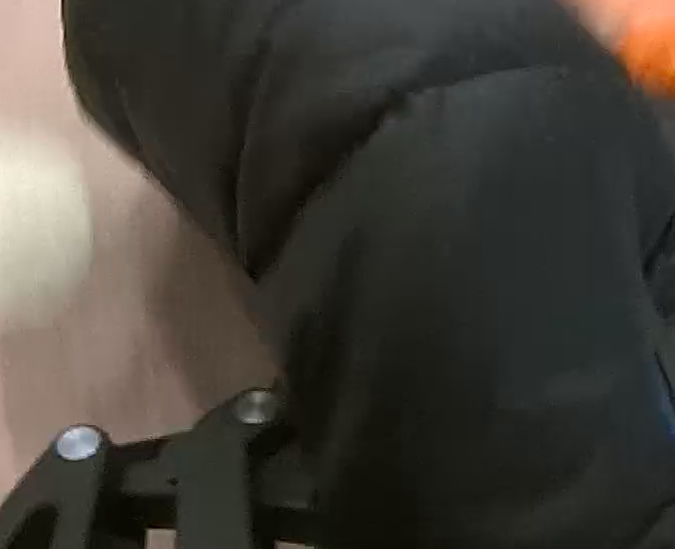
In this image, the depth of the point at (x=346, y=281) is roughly 0.076 m.
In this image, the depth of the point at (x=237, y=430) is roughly 0.081 m.
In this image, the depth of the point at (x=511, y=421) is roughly 0.068 m.
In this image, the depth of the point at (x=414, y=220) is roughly 0.072 m.
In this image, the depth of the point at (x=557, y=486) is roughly 0.066 m.
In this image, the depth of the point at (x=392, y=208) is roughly 0.073 m.
